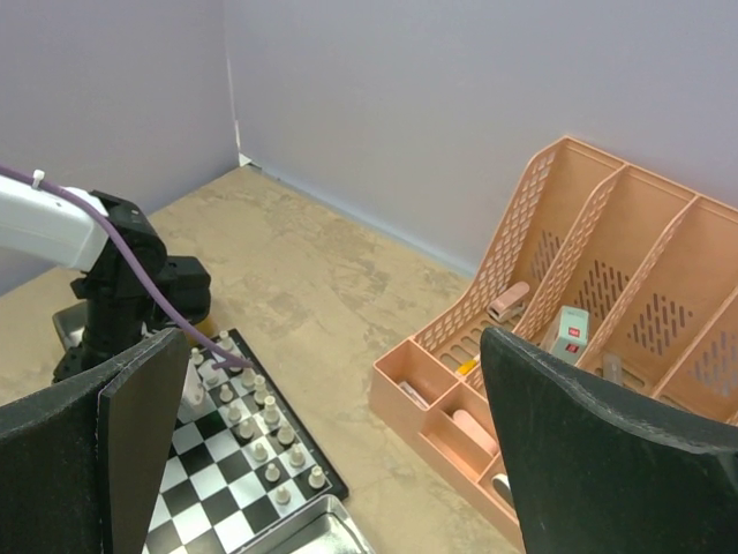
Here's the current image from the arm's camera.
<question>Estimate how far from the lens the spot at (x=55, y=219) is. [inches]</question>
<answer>15.0 inches</answer>
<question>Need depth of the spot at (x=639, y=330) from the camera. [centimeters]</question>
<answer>67.8 centimeters</answer>
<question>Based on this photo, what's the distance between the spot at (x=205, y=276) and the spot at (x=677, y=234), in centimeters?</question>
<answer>52.7 centimeters</answer>
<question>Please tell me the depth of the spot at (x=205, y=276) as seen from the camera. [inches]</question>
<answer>21.1 inches</answer>
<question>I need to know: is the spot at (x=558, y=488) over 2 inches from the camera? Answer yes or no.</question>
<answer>yes</answer>
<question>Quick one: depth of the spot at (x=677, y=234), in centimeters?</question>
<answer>58.0 centimeters</answer>
